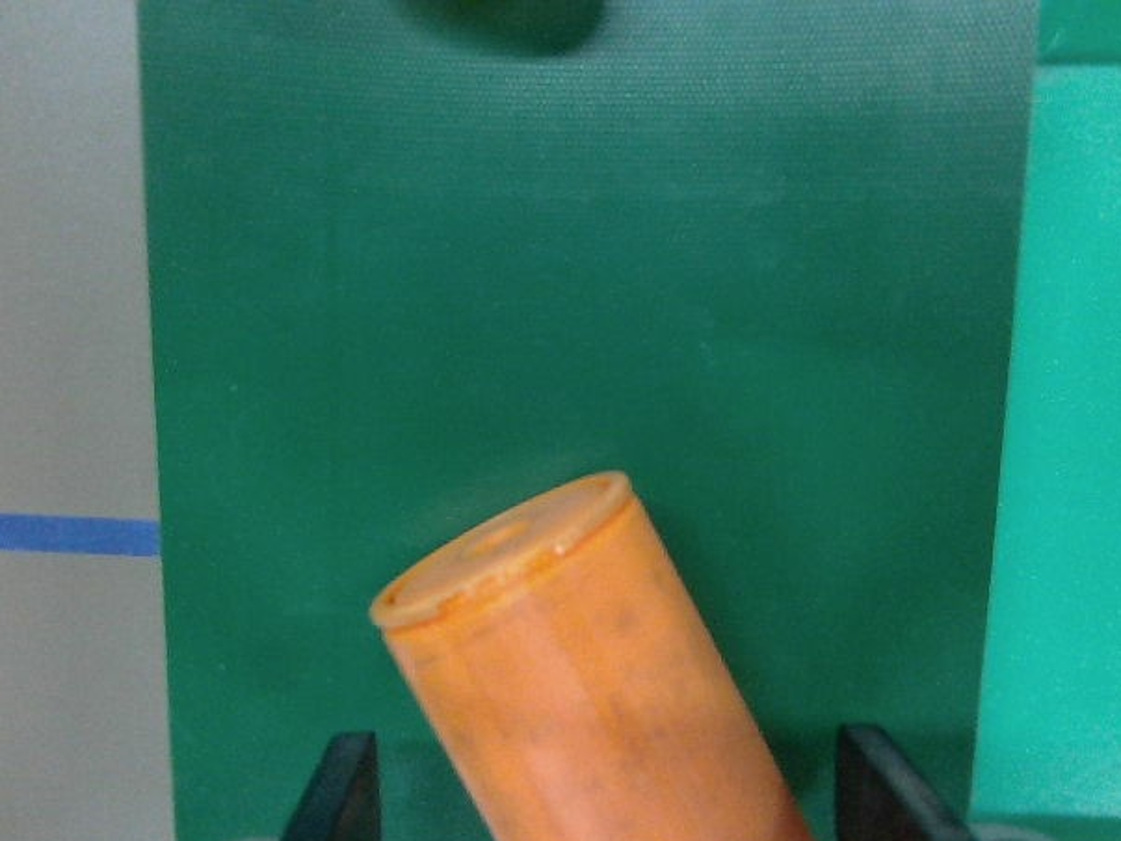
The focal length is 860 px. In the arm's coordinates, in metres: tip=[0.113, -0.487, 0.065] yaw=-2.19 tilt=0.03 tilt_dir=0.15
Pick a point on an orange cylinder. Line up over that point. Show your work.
Orange cylinder: at (554, 650)
Where the gripper would land: (602, 758)
Error right in the picture ≈ -0.008 m
Error up in the picture ≈ 0.031 m
Picture right, in the arm's axes = (cos(yaw), sin(yaw)) = (cos(-2.19), sin(-2.19)) = (-0.580, -0.814)
Picture up, in the arm's axes = (-sin(yaw), cos(yaw)) = (0.814, -0.580)
Move = error right × picture right + error up × picture up = -0.008 × (-0.580, -0.814) + 0.031 × (0.814, -0.580) = (0.030, -0.011) m
New position = tip + move = (0.113, -0.487) + (0.030, -0.011) = (0.143, -0.498) m
Length of the move = √(0.030² + (-0.011)²) = 0.032 m
Lined up before the move (within 0.02 m)? 0.032 ≥ 0.02, so no
